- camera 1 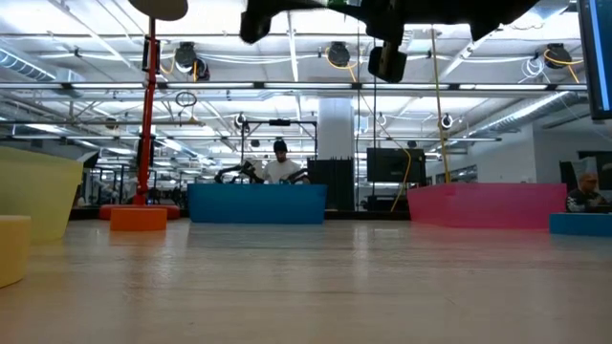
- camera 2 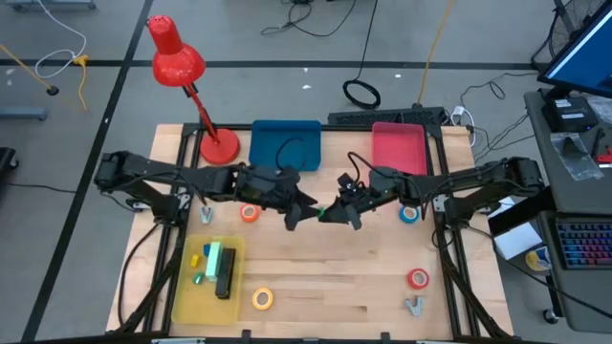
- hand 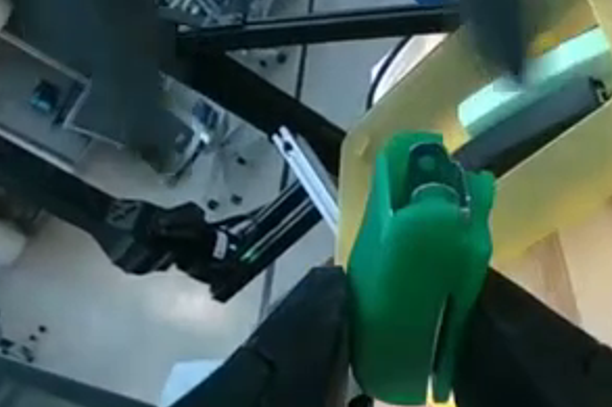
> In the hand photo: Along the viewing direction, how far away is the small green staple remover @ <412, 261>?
0.085 metres.
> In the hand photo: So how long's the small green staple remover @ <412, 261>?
0.036 metres.
